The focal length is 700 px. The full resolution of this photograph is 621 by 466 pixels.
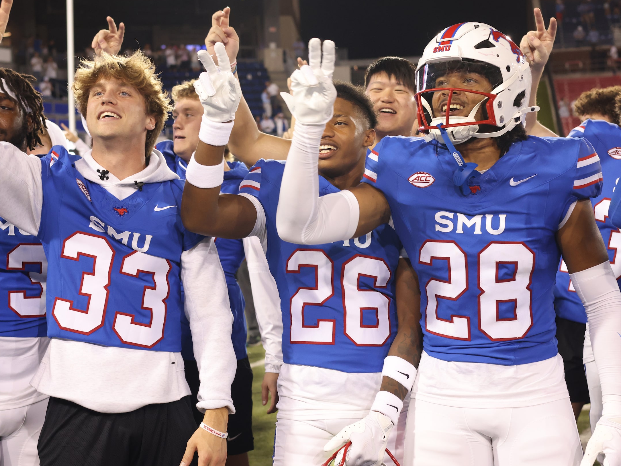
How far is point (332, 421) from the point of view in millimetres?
2378

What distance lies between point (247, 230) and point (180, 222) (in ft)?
0.77

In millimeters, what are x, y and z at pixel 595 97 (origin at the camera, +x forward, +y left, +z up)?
(4778, -1930, 917)

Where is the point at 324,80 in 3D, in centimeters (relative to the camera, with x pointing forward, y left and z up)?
(204, -4, 45)

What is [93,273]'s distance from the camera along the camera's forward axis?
2.33 meters

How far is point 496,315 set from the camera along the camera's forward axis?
2.23 metres

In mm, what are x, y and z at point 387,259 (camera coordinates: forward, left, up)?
(2555, -279, -97)

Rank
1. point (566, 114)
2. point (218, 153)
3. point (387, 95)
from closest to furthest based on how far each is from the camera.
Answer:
1. point (218, 153)
2. point (387, 95)
3. point (566, 114)

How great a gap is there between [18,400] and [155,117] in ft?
3.85

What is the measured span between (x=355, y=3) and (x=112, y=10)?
27.4ft

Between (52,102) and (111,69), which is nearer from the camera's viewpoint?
(111,69)

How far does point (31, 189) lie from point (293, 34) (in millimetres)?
23406

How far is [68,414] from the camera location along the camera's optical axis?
7.39ft

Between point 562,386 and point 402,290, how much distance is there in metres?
0.61

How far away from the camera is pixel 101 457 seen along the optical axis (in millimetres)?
2210

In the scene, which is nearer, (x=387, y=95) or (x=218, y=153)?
(x=218, y=153)

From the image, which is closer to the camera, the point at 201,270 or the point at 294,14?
the point at 201,270

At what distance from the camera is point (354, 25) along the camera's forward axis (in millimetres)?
24658

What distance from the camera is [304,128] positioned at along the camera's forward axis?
2.08 metres

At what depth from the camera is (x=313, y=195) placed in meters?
2.13

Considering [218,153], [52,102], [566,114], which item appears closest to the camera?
[218,153]

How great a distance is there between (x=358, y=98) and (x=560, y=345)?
1.96 meters

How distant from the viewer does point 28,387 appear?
2.53 metres
